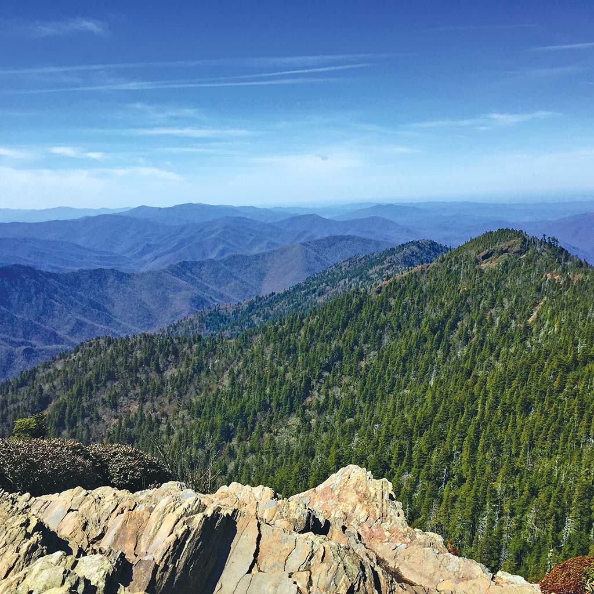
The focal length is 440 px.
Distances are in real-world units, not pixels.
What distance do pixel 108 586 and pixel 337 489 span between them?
44.5 m

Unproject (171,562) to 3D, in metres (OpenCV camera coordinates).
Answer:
(-9.00, 19.15, 31.56)

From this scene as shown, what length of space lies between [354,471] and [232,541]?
3413 centimetres

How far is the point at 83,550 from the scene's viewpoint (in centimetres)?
3238

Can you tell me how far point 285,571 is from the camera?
33.8 meters

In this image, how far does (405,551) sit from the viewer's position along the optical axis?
48031 mm

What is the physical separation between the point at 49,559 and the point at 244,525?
15.5 meters

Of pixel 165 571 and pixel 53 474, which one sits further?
pixel 53 474

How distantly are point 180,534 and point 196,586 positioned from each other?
3663 millimetres

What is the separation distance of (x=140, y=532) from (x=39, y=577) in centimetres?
1282

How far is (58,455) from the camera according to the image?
195 feet

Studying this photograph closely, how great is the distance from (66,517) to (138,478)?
1166 inches

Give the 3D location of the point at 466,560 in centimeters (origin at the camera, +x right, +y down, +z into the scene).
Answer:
(1731, 2684, 4472)

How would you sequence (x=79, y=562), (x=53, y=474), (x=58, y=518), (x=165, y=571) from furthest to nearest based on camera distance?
1. (x=53, y=474)
2. (x=58, y=518)
3. (x=165, y=571)
4. (x=79, y=562)

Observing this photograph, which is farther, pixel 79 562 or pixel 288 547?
pixel 288 547

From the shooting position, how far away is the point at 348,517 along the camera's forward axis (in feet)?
189

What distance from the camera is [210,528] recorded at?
3469 centimetres

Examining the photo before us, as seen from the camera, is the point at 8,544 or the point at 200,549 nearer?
the point at 8,544

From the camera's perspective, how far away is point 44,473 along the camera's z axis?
56062 mm

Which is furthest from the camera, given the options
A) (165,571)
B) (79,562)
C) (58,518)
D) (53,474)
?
(53,474)

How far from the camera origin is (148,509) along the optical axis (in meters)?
38.0

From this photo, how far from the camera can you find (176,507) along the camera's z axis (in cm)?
3741

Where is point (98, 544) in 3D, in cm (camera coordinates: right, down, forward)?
(-1602, 2000, 3544)
